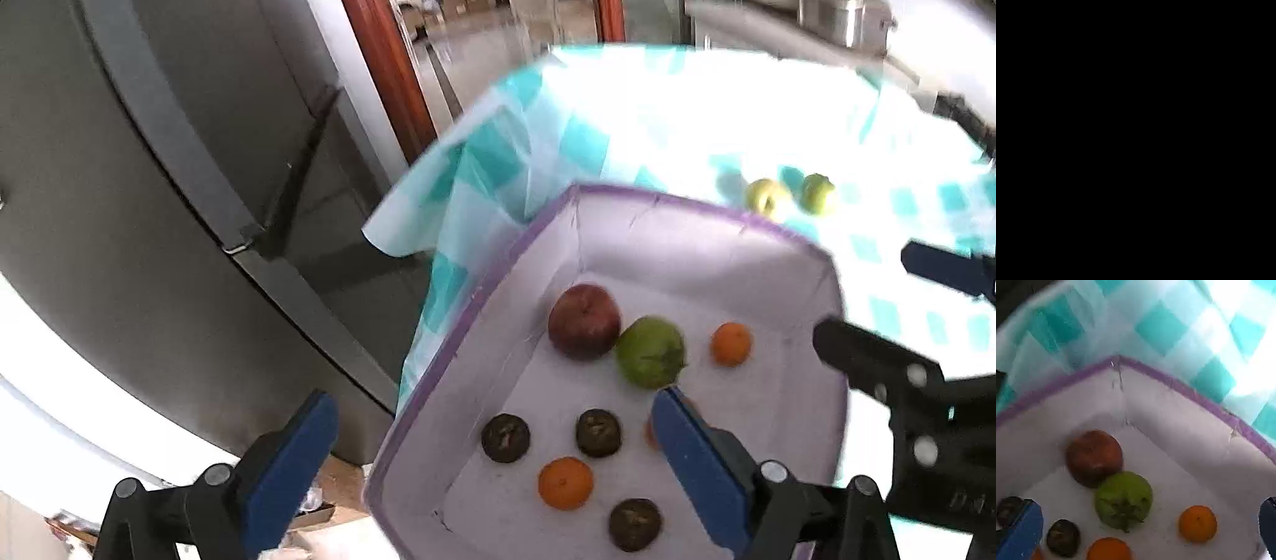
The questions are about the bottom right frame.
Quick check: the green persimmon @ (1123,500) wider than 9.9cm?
No.

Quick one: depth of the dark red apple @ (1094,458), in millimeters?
Roughly 322mm from the viewpoint.

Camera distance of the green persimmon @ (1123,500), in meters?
It's 0.284m away.

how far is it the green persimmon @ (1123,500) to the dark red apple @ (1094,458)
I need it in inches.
Roughly 2.5in.

